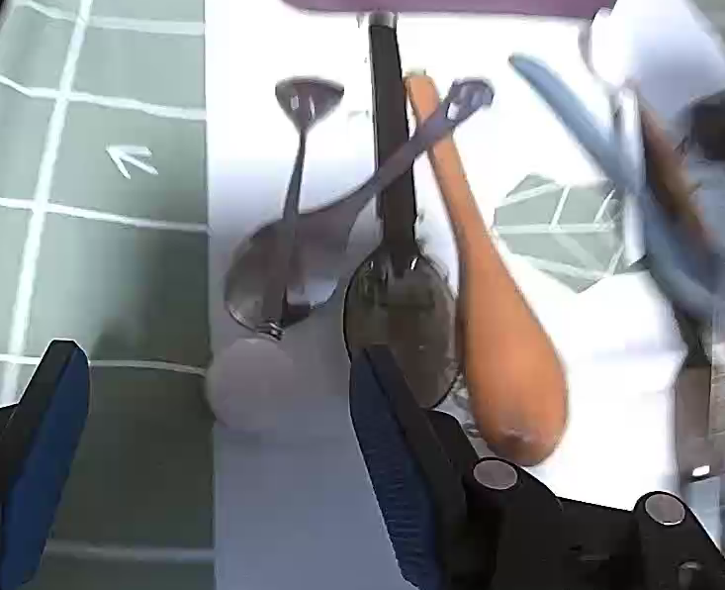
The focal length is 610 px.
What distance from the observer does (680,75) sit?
279 mm

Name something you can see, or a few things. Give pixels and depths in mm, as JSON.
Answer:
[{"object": "green checked mat", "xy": [56, 159], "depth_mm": 162}, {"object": "wooden spoon", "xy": [497, 308], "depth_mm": 171}, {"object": "black-handled ladle", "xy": [388, 142], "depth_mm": 206}, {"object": "blue spoon", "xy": [655, 220], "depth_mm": 216}, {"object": "metal spoon", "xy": [294, 209], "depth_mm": 184}]

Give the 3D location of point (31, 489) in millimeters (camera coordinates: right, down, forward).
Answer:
(-45, 30, 75)

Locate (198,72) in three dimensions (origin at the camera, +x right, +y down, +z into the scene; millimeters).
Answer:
(-58, -80, 203)

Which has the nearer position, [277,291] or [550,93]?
[277,291]

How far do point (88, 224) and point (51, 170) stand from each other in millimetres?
22

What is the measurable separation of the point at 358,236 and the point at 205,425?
0.243 feet

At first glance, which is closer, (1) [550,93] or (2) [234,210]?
(2) [234,210]

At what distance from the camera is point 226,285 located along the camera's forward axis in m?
0.164

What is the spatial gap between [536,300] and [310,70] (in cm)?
11.7

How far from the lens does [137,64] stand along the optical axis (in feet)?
0.640

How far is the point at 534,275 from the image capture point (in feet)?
0.630

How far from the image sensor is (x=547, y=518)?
2.93 inches

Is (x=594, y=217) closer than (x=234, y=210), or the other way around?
(x=234, y=210)

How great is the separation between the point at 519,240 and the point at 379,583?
0.116 metres

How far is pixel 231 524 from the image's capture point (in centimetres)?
13.1

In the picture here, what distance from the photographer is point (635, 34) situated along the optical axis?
28.8 cm

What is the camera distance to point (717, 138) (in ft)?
0.491
